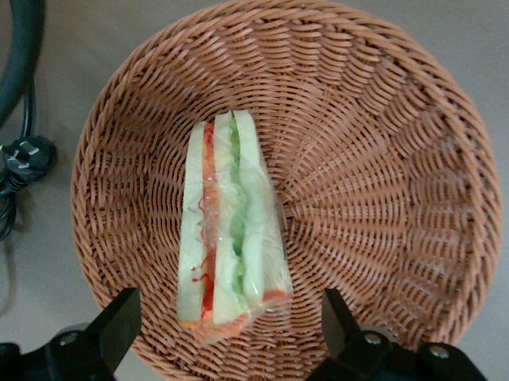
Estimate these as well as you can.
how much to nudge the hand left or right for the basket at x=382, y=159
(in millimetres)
right 106 mm
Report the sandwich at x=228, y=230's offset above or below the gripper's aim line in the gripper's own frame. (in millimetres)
up 33 mm
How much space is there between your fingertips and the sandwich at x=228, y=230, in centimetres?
3.3 cm
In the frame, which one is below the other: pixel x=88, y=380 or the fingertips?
pixel x=88, y=380
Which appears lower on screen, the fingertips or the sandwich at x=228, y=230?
the fingertips
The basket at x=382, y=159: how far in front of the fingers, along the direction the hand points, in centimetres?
7.5 cm
